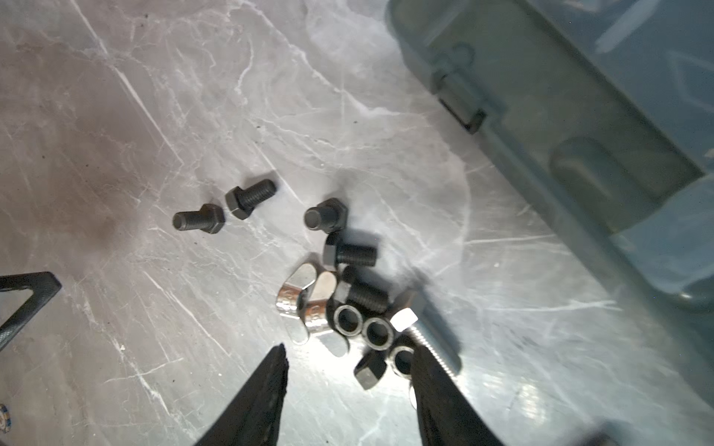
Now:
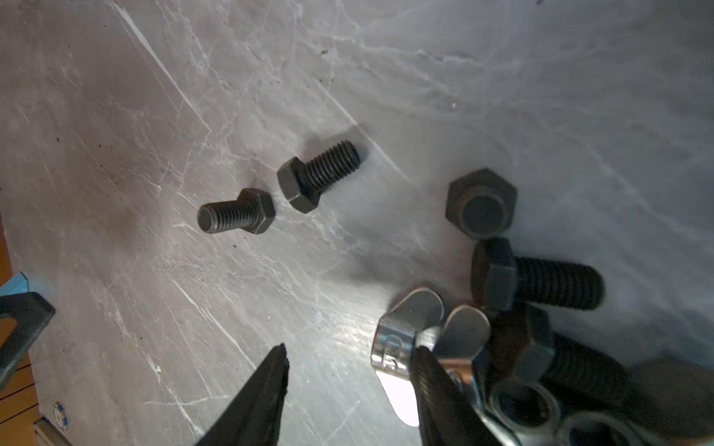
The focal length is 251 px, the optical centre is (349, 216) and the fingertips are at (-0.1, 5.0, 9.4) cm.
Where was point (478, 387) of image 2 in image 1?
[328, 313]
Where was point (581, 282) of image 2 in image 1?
[367, 253]
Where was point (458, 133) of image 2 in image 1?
[324, 179]
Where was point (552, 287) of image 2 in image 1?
[354, 255]
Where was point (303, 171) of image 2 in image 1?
[241, 194]
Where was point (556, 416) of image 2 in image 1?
[360, 323]
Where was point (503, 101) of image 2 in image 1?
[343, 166]
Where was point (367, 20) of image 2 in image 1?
[281, 114]
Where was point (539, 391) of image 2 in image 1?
[353, 311]
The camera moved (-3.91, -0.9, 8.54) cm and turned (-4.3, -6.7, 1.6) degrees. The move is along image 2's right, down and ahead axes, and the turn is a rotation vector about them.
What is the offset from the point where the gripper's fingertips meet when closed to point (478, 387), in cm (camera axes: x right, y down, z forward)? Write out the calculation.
In image 1: (328, 313)
Lens distortion: small
Without the rotation = (328, 313) rotated by (4.3, 6.7, -1.6) degrees = (360, 292)
Parallax in x = 360 − 478 = -118 px
Pixels from centre = 360 − 349 = 11 px
Depth = (focal length × move right − pixels from centre × move ahead) / parallax = (251 × (-3.91) − 11 × 8.54) / (-118) = (-981.41 − 93.94) / (-118) = -1075.35 / (-118) = 9.1 cm
Right of the camera ≈ 4.7 cm
Down from the camera ≈ 5.8 cm
Offset = (right, down, depth) − fingertips = (4.7, 5.8, 9.1) − (-0.1, 5.0, 9.4) = (4.8, 0.8, -0.3) cm
Is that point where the fingertips would close? maybe
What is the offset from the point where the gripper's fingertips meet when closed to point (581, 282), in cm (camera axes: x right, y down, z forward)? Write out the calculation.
In image 1: (367, 253)
Lens distortion: small
Without the rotation = (367, 253) rotated by (4.3, 6.7, -1.6) degrees = (397, 233)
Parallax in x = 397 − 581 = -184 px
Pixels from centre = 397 − 349 = 48 px
Depth = (focal length × move right − pixels from centre × move ahead) / parallax = (251 × (-3.91) − 48 × 8.54) / (-184) = (-981.41 − 409.92) / (-184) = -1391.33 / (-184) = 7.6 cm
Right of the camera = (x − centre x) × depth / focal length = (581 − 349) × 7.6 / 251 = 7.0 cm
Down from the camera = (y − centre y) × depth / focal length = (282 − 216) × 7.6 / 251 = 2.0 cm
Offset = (right, down, depth) − fingertips = (7.0, 2.0, 7.6) − (-0.1, 5.0, 9.4) = (7.1, -3.0, -1.8) cm
Is that point where the fingertips would close? no
